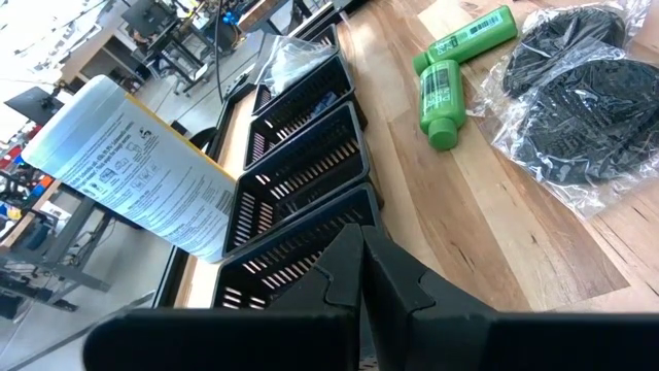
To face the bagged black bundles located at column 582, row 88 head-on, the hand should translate 15.8 cm right and 4.3 cm up.
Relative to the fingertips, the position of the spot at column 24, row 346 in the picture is lower.
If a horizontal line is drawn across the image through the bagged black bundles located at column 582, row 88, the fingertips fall below it.
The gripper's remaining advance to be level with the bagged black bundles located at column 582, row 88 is 13.5 cm.
